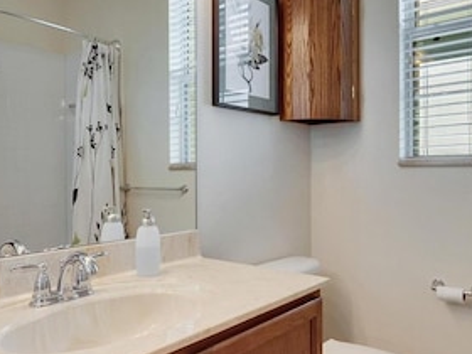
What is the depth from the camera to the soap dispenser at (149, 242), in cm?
137.8
